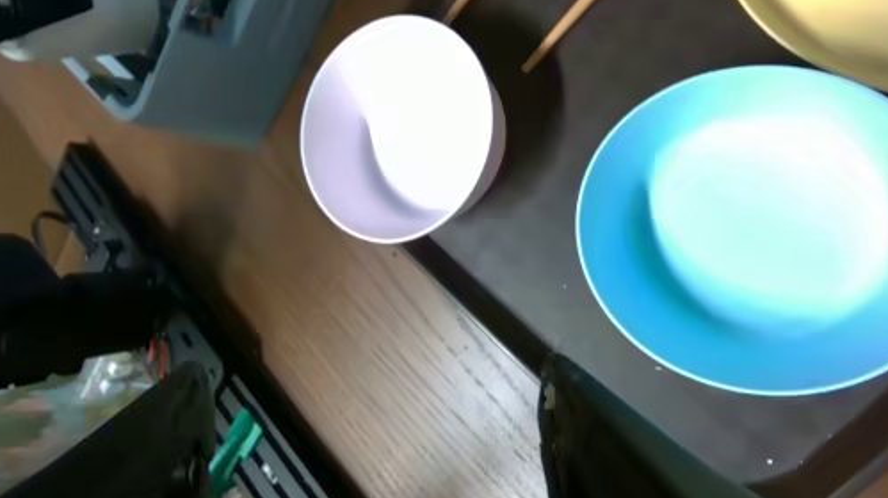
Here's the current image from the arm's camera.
Determine whether the blue bowl at (758, 205) is positioned to the right of the gripper in the frame.
1) Yes
2) No
1
Which way is the small bowl at (403, 114), left or right of the gripper jaws?
1) left
2) right
2
How much more forward travel do the fingers need to be level with the blue bowl at (758, 205)?
1) 4.7 cm
2) 2.7 cm
3) 14.8 cm
4) 8.4 cm
3
What is the depth gap between the gripper fingertips and the small bowl at (403, 114), along the approach direction only?
1) 26.5 cm
2) 12.5 cm
1
